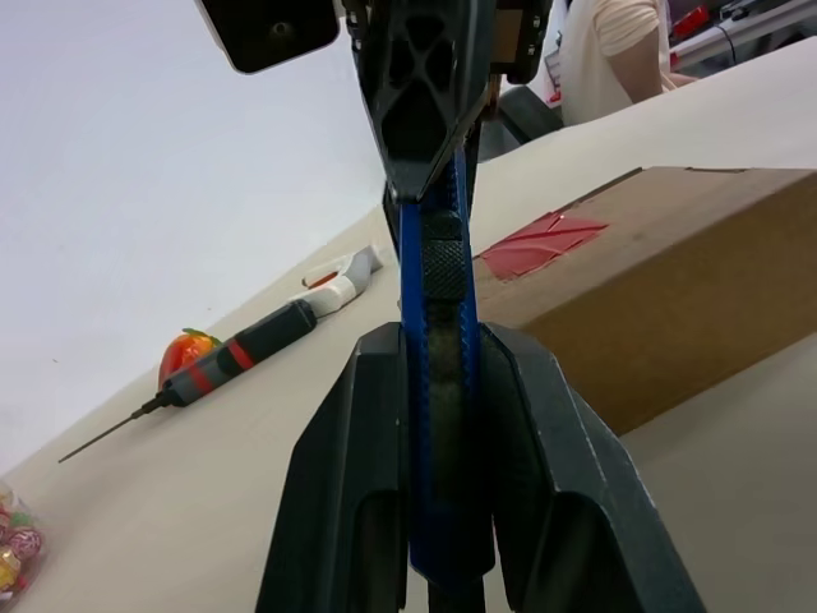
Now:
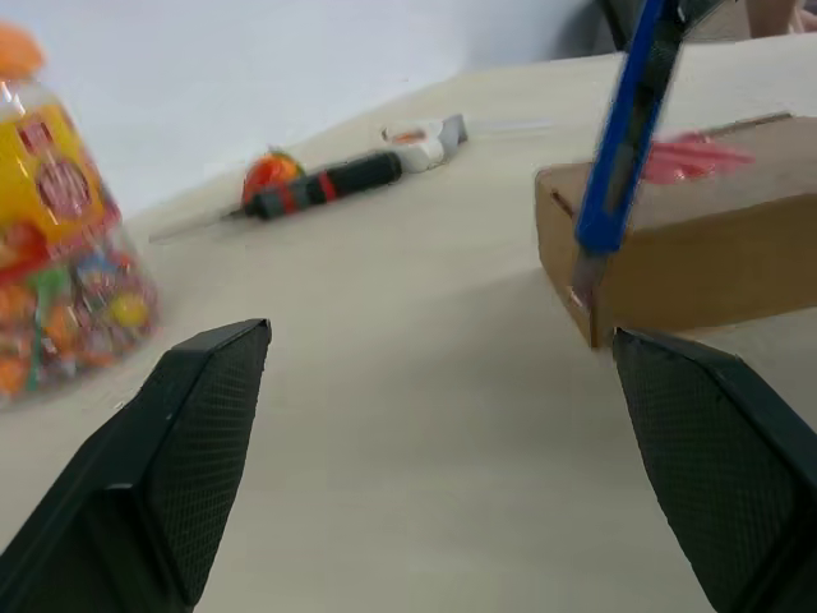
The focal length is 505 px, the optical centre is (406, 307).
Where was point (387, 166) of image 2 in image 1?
[298, 317]
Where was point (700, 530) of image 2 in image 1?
on the gripper
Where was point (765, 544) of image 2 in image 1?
on the gripper
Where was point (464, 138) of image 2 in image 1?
[377, 267]
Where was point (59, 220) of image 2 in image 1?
out of view
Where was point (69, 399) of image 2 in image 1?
out of view
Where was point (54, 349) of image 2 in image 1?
out of view
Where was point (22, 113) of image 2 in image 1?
out of view
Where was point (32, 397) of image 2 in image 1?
out of view
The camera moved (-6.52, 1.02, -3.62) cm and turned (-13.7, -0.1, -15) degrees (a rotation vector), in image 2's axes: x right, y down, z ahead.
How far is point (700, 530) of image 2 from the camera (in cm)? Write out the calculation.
Same point in image 1: it moves with the camera, so can't triangulate
Depth ≈ 7.3 cm
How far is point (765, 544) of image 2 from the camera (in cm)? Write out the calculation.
Same point in image 1: it moves with the camera, so can't triangulate
Depth ≈ 6.1 cm
